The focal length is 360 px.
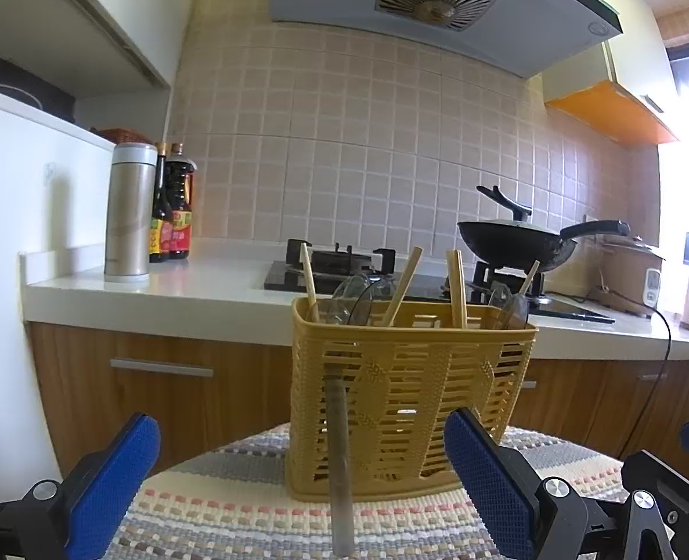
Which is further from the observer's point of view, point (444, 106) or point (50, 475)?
point (444, 106)

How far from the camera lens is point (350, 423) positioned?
0.751 ft

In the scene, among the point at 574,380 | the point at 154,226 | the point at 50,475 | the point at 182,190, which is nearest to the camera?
the point at 50,475

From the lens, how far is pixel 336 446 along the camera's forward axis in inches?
7.42

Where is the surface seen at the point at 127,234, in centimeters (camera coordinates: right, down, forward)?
(-29.8, -7.0, 43.0)

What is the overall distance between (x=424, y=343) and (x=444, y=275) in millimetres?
860

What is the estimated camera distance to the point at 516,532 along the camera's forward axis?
0.06 m

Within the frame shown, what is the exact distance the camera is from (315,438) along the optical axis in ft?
0.75

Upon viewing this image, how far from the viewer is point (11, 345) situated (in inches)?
12.41

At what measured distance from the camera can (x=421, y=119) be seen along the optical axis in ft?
3.27

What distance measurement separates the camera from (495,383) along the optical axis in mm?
246

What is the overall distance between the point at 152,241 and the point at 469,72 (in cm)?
107.9

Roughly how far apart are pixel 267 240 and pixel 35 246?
0.65 meters

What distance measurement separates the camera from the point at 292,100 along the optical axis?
93.1 centimetres

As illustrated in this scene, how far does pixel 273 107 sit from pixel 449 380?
0.93 meters

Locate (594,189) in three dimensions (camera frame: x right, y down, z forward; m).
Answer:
(0.996, -0.381, 1.133)

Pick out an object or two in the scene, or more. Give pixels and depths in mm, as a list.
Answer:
- yellow utensil basket (411,396): 229 mm
- grey handle (341,463): 182 mm

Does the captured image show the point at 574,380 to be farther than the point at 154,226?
No
